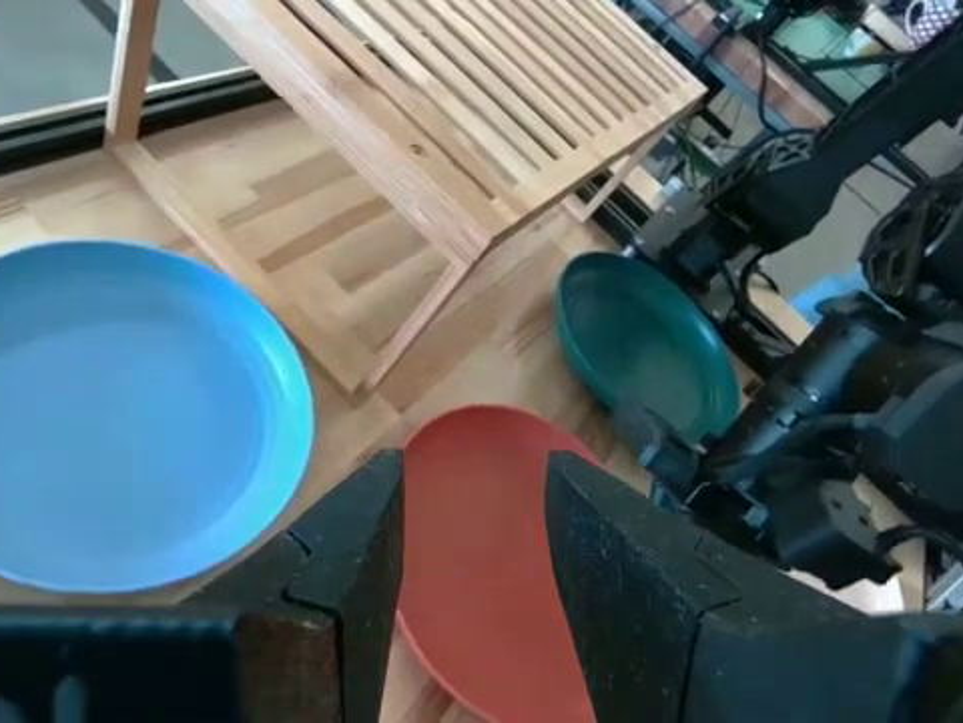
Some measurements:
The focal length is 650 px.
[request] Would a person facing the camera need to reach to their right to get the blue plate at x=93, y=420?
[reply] yes
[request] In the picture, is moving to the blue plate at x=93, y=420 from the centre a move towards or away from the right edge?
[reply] away from
